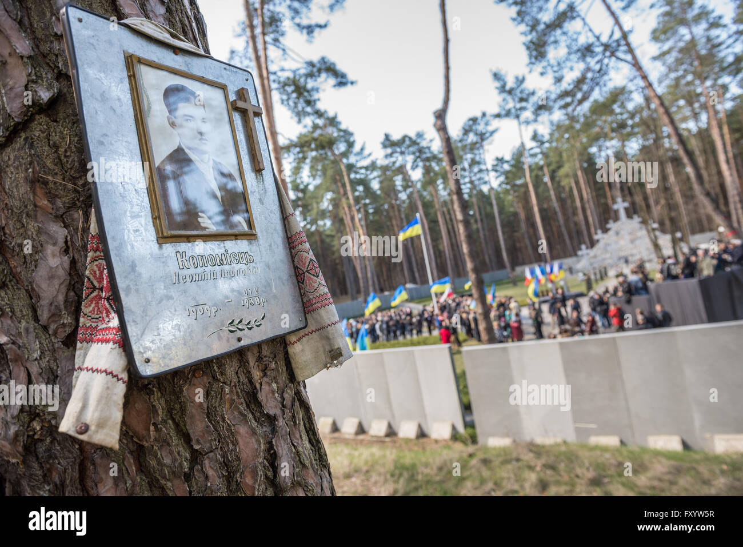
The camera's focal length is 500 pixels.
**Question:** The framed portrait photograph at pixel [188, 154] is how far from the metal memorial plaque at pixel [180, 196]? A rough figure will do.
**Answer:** About 45 mm.

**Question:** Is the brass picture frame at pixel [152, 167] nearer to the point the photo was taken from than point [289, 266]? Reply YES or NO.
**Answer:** YES.

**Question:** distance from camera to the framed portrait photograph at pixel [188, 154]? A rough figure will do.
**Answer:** About 484 mm.

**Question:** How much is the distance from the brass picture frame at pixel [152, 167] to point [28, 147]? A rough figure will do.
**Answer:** About 113 mm.

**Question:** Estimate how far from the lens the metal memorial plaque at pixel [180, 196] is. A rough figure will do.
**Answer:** About 472 mm.

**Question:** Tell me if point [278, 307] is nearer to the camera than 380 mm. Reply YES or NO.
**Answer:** NO.

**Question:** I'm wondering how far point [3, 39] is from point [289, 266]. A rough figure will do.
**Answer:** About 330 mm.

